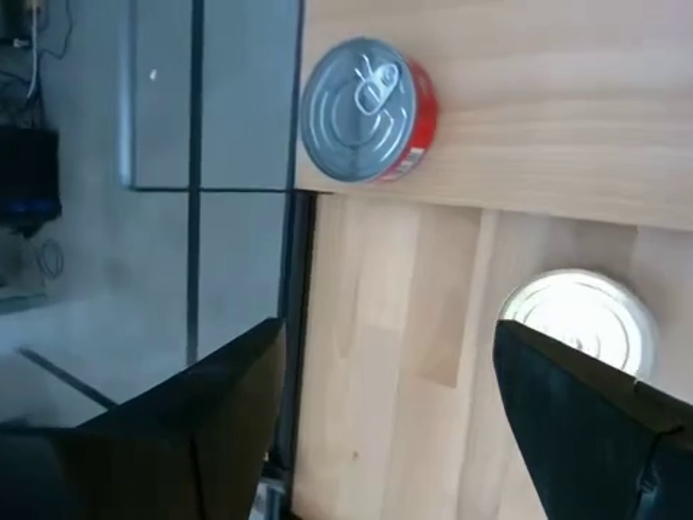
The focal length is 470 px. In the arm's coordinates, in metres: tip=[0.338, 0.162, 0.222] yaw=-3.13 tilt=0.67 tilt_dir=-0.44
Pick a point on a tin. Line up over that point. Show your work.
Tin: at (578, 318)
Spot straight below the gripper: (561, 278)
Gap right in the picture: about 0.010 m
Gap up in the picture: about -0.021 m
Picture right, in the arm's axes = (cos(yaw), sin(yaw)) = (cos(-3.13), sin(-3.13)) = (-1.000, -0.012)
Picture up, in the arm's axes = (-sin(yaw), cos(yaw)) = (0.012, -1.000)
Move = gap right * picture right + gap up * picture up = 0.010 * (-1.000, -0.012) + (-0.021) * (0.012, -1.000) = (-0.010, 0.021) m
Target = tip + move = (0.338, 0.162) + (-0.010, 0.021) = (0.328, 0.183) m
Distance to move = sqrt((-0.010)^2 + 0.021^2) = 0.023 m
Lined up before the move (within 0.02 m)? 0.023 >= 0.02, so no
